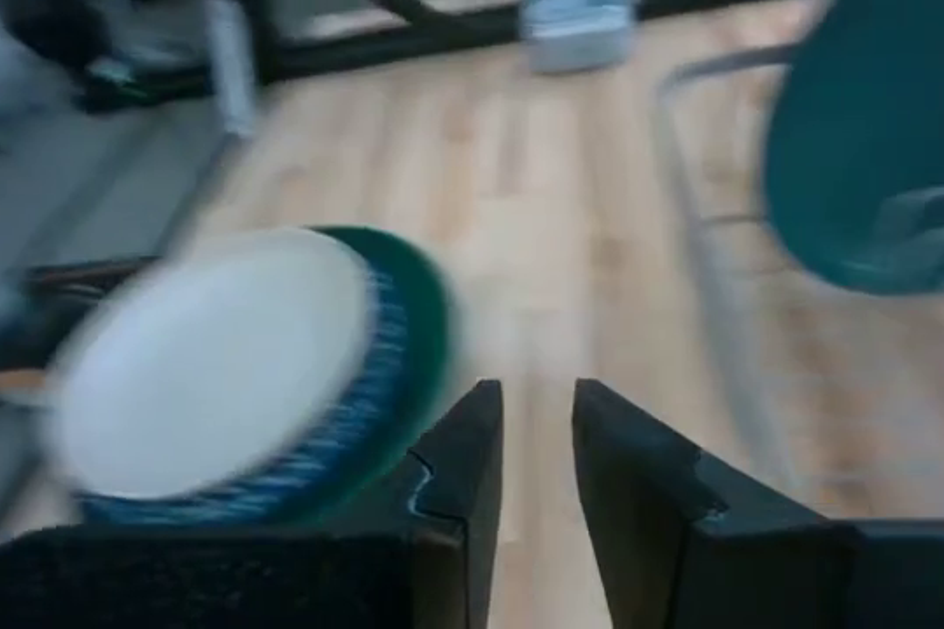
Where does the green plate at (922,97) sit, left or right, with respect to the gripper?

right

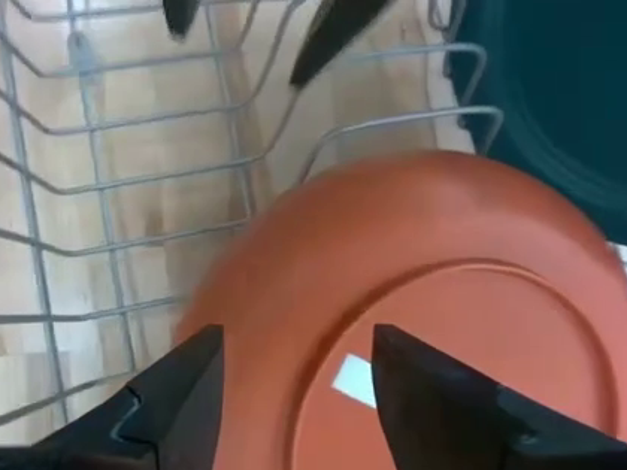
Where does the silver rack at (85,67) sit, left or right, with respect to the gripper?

left

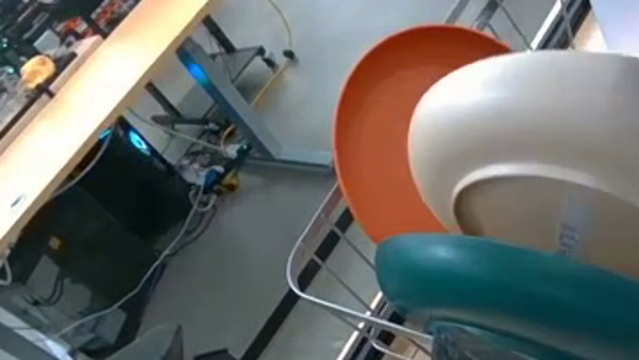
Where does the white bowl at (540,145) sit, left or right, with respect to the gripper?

right

